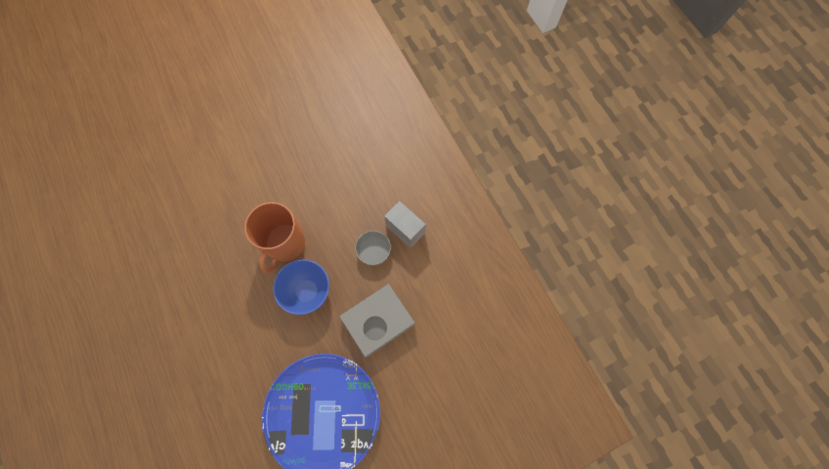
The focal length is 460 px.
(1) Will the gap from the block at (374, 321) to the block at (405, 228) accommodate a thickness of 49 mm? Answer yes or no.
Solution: Yes.
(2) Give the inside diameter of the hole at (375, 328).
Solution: 45 mm.
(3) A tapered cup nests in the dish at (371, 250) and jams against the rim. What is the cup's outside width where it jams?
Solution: 68 mm.
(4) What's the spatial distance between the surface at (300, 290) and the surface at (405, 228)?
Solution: 242 mm.
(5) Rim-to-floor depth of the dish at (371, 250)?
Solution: 25 mm.
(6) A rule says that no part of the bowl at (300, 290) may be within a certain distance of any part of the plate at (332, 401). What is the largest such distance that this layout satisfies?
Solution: 77 mm.
